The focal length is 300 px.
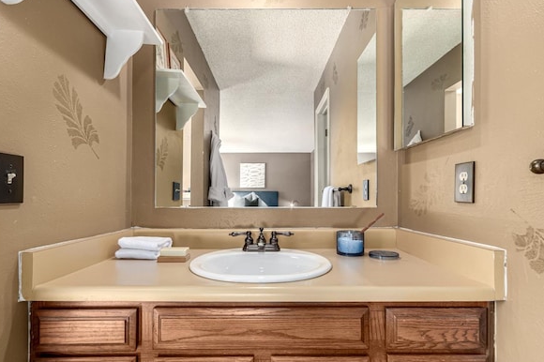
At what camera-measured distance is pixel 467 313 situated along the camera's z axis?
802 mm

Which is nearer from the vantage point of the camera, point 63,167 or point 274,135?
point 63,167

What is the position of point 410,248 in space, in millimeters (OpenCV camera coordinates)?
(556, 274, 1218)

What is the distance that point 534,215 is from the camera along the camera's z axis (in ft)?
2.37

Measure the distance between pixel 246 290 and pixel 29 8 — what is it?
0.94 m

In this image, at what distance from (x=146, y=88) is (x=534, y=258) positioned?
1488mm

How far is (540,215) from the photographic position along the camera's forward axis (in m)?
0.71

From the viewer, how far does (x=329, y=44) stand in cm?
142

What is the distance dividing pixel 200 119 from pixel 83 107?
0.49 m

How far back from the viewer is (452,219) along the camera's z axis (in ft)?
3.36

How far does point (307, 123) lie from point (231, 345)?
3.27 ft

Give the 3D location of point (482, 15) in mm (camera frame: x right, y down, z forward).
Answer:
(607, -477, 894)

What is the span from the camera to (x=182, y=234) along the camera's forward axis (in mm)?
1315

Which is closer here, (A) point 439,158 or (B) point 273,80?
(A) point 439,158

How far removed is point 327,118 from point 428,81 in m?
0.44

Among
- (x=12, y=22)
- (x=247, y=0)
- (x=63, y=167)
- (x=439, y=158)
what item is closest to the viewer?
(x=12, y=22)

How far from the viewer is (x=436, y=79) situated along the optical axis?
1091mm

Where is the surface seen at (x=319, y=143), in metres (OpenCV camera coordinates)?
(0.22, -0.18, 1.43)

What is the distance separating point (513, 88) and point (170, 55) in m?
1.30

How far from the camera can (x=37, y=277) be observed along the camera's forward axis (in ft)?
2.52

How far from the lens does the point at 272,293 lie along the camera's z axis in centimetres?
78

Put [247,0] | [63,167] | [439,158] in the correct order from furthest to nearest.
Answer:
[247,0]
[439,158]
[63,167]
